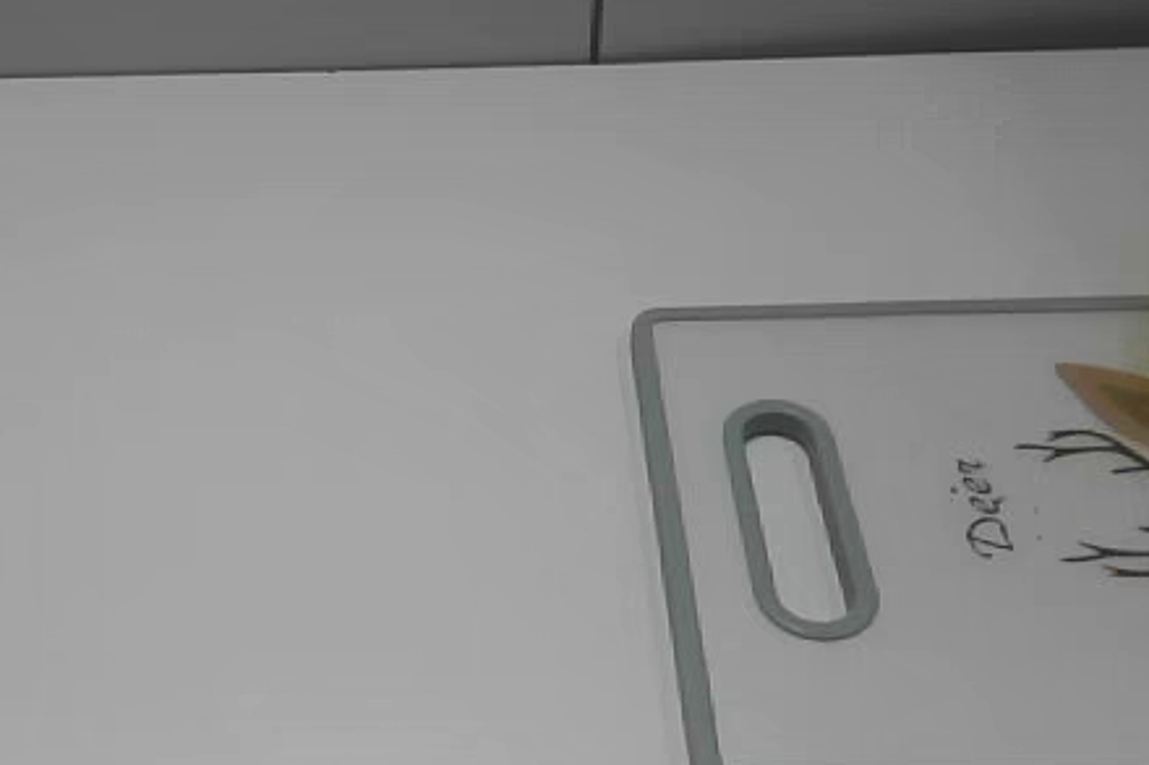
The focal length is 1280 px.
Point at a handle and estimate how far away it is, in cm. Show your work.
Position in the image: (776, 419)
Edges: (742, 536), (853, 506)
Apparent span = √((853 − 742)² + (536 − 506)²) = 115 px
True span ≈ 4.1 cm
Distance = focal length × true span ÷ apparent span = 1280 × 4.1 ÷ 115 = 45.6 cm
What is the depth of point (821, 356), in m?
0.50
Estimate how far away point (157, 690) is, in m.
0.42
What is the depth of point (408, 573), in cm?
44.6
